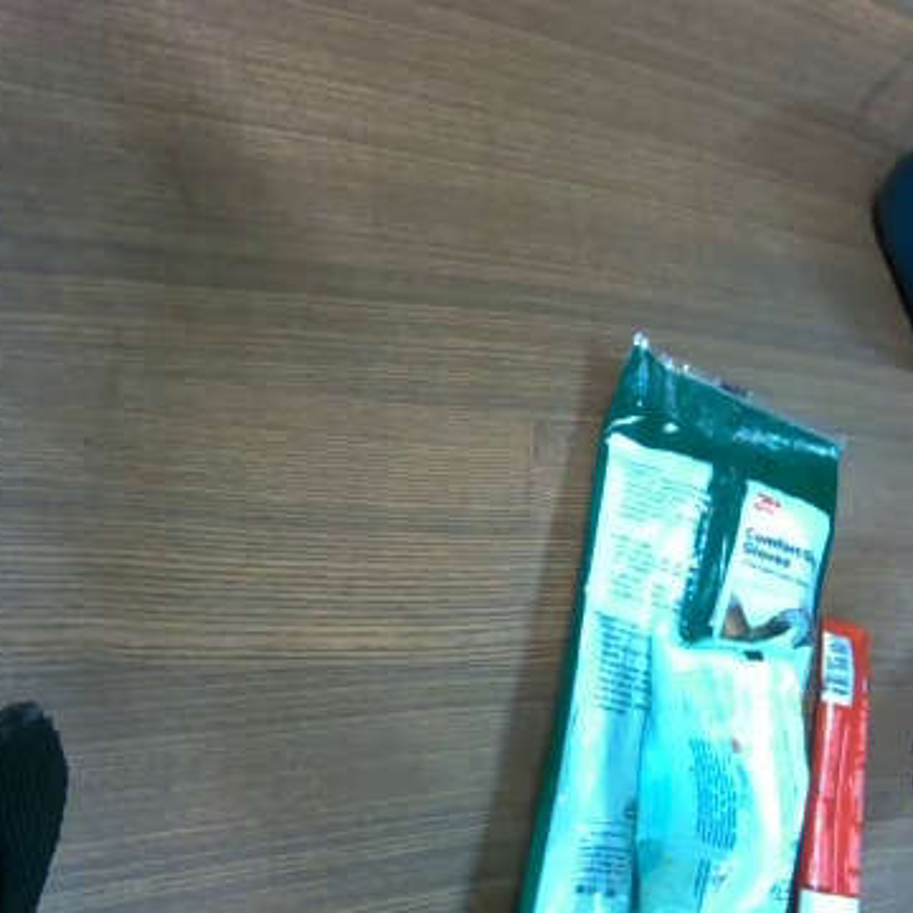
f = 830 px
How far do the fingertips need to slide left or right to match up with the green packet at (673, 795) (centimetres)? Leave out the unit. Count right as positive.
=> 6.9
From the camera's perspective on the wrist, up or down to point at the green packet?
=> down
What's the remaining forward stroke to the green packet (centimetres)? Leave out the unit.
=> 15.6
